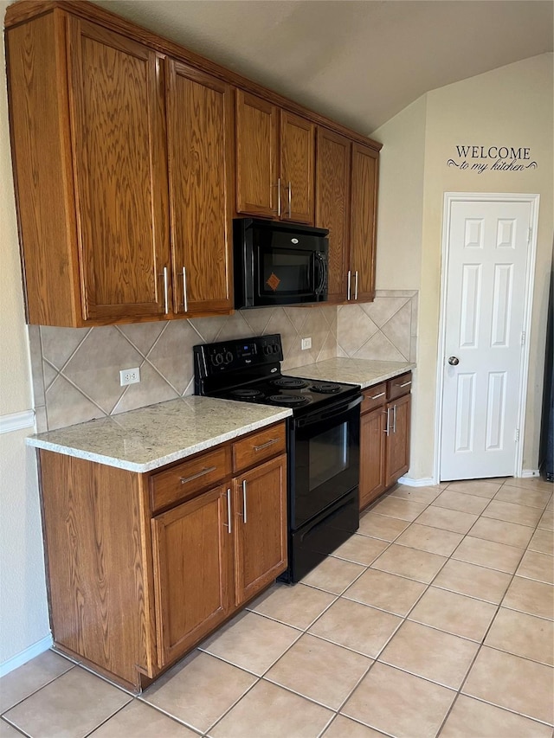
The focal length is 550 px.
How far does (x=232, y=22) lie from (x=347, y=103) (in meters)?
1.23

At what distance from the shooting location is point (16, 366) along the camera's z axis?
2062 mm

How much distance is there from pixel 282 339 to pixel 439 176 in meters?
1.52

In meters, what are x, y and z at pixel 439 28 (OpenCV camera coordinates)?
(0.83, -1.74, 2.83)

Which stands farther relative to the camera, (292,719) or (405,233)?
(405,233)

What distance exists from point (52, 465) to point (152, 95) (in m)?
1.46

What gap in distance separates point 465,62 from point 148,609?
11.2 ft

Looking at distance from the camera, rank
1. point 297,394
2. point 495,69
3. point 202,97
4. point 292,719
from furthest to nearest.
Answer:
point 495,69 → point 297,394 → point 202,97 → point 292,719

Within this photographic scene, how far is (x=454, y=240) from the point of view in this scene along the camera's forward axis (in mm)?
3762

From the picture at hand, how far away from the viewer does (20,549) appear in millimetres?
2135

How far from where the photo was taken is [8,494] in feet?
6.77

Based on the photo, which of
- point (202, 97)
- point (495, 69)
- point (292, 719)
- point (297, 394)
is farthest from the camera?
point (495, 69)

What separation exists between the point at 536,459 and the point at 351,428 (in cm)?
186

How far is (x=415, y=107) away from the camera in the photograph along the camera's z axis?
3670mm

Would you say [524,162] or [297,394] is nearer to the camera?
[297,394]

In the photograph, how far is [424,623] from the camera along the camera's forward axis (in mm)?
2438

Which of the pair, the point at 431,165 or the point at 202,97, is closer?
the point at 202,97

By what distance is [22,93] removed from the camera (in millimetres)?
1903

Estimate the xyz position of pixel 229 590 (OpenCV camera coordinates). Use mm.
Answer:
(-196, 921, 2299)

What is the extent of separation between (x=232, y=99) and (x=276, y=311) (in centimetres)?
130

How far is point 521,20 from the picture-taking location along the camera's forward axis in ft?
9.71

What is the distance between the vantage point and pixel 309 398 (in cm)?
281

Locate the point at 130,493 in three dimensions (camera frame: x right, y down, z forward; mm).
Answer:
(-497, 422, 1874)
